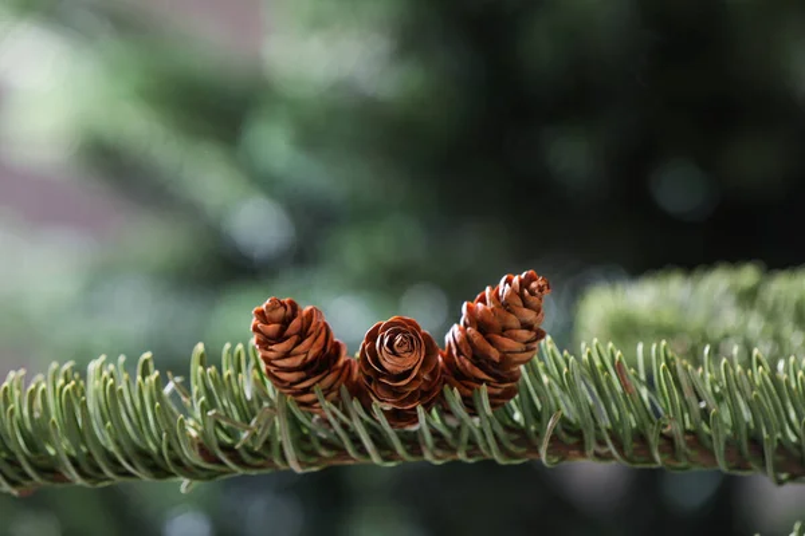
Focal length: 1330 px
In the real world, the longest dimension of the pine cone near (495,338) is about 2.9 centimetres.
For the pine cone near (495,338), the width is 1.5 centimetres.
